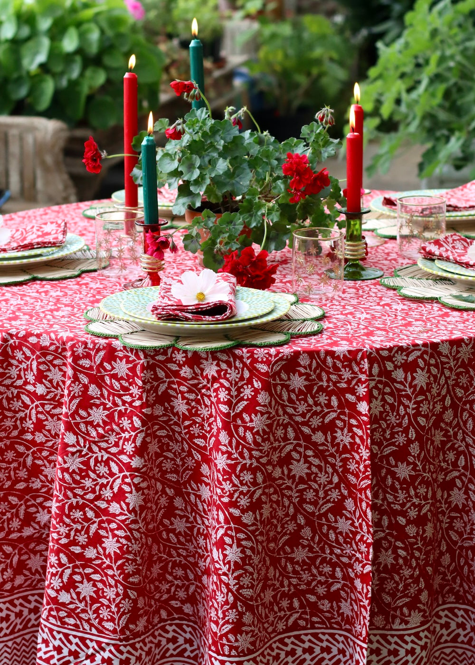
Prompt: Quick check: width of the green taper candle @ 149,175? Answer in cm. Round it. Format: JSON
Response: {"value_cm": 2}

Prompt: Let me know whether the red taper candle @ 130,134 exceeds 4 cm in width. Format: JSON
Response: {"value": false}

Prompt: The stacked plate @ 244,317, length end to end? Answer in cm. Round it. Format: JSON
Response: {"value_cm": 28}

